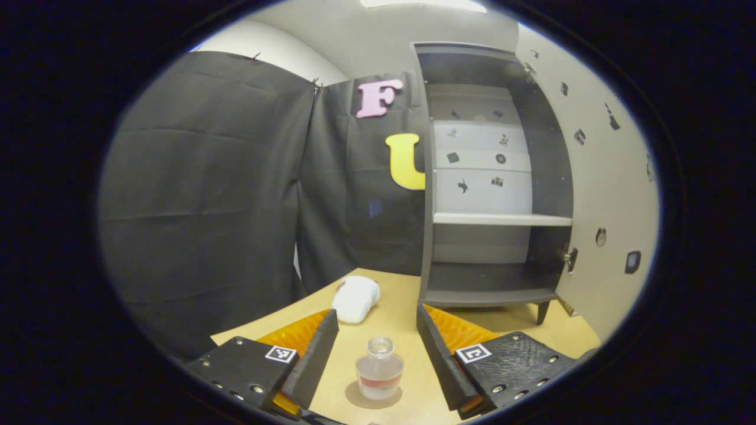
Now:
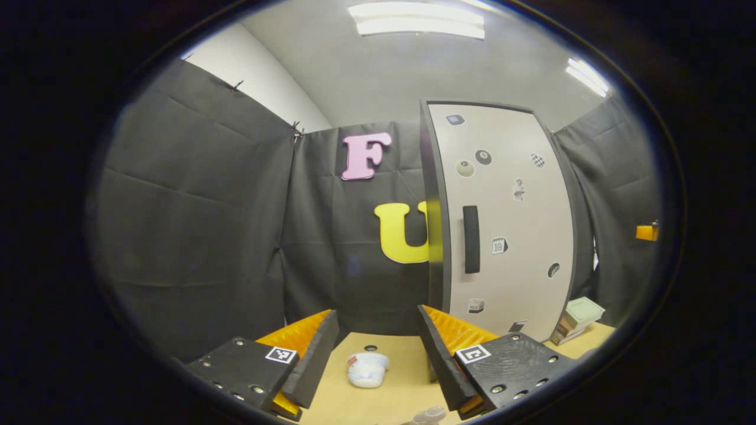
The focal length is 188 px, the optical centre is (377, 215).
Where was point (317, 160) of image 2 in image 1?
[334, 105]
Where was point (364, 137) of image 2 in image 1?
[377, 83]
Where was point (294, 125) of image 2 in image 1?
[313, 81]
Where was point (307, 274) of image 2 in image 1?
[321, 203]
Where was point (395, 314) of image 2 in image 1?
[401, 245]
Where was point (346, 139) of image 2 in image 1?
[361, 86]
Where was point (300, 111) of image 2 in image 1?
[319, 71]
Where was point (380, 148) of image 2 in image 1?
[392, 91]
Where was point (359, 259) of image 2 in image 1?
[369, 185]
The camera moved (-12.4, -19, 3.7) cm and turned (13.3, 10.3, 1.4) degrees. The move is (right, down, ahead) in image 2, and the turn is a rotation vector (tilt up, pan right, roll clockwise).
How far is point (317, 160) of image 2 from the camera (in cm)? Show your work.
In image 1: (334, 105)
Lens distortion: too large to triangulate
Estimated depth ≈ 110.2 cm
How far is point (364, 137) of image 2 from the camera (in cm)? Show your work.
In image 1: (377, 83)
Lens distortion: too large to triangulate
Estimated depth ≈ 109.3 cm
